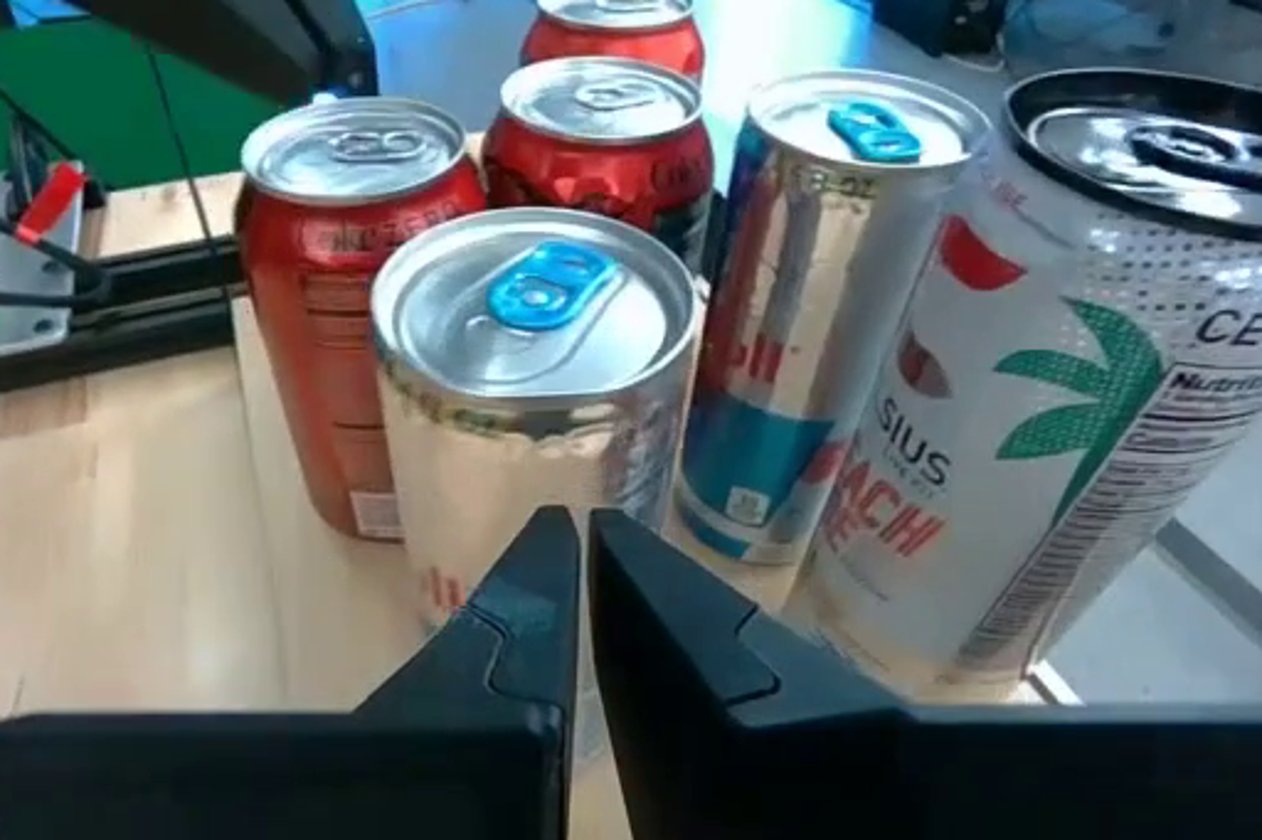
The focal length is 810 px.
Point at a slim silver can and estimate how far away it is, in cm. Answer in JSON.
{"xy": [861, 139], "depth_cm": 16.9}
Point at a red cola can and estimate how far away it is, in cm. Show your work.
Position in the image: (600, 144)
Endpoints: (502, 111), (710, 181)
Size in the image = sqrt((710 - 502)**2 + (181 - 111)**2) = 219 px
True size ~ 5.7 cm
Distance from the camera = focal length * true size / size in the image = 810 * 5.7 / 219 = 21.1 cm
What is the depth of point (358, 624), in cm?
23.7
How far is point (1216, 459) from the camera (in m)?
0.13
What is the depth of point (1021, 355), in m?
0.12
